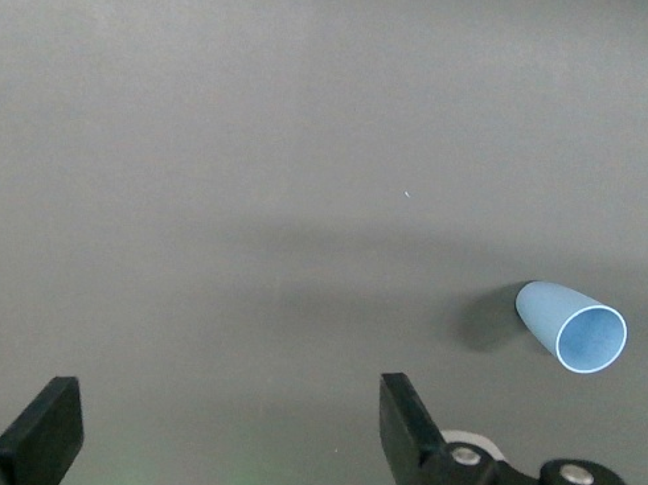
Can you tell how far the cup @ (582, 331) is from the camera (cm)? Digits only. 60.2
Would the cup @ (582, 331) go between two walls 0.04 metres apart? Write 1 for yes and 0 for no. 0
